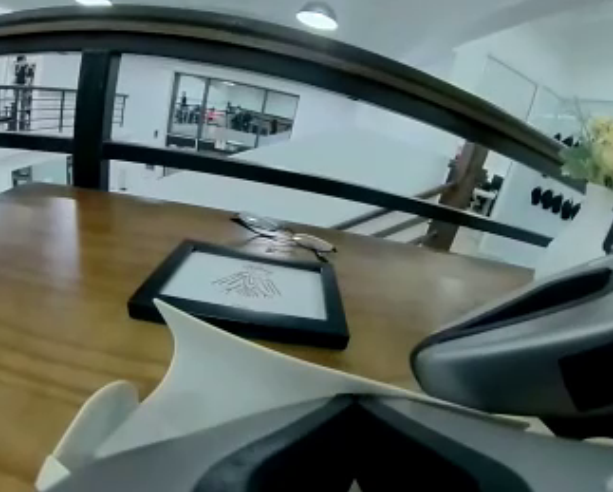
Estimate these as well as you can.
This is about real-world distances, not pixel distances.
[request] What's the distance between point (241, 56) and point (589, 194)? Reply in plain English.
[reply] Close to 584 millimeters.
[request] What distance separates point (589, 194) from the camera? Reply in plain English.
[reply] Around 317 millimeters.
[request] How far from the camera would you say point (241, 56) is? Reply in plain English.
[reply] Somewhere near 398 millimeters.
[request] How far off is point (547, 411) from whoever took this picture? Reply in plain English.
[reply] It's roughly 61 millimeters from the lens.
[request] Which of these is closer to the viewer: point (122, 198) or point (241, 325)? Reply in plain English.
[reply] Point (241, 325), by the look of it.
[request] How far does point (139, 238) lie from the point of view of this shot? Reply in plain English.
[reply] About 284 millimeters.
[request] Determine the distance from point (241, 325) to point (306, 320). Reply in plain English.
[reply] approx 45 millimeters
[request] Point (306, 320) is how far from the camera? Reply in plain English.
[reply] 198 millimeters from the camera.
